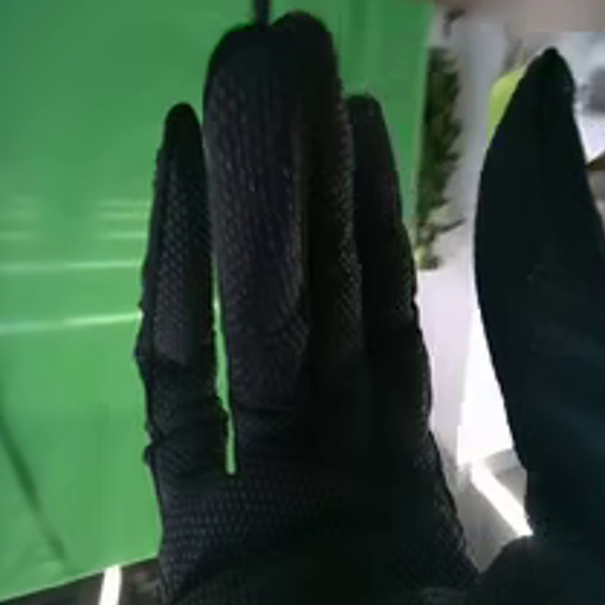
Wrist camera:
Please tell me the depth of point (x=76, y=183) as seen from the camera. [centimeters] 100.1 centimeters from the camera.
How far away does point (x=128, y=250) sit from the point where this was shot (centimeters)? 108.2 centimeters from the camera.
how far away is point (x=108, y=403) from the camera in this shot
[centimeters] Close to 115.0 centimeters.
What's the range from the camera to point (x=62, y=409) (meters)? The depth is 1.101 meters.
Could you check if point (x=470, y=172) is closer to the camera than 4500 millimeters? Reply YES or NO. YES
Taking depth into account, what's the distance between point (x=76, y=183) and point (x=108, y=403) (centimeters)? 43.7 centimeters
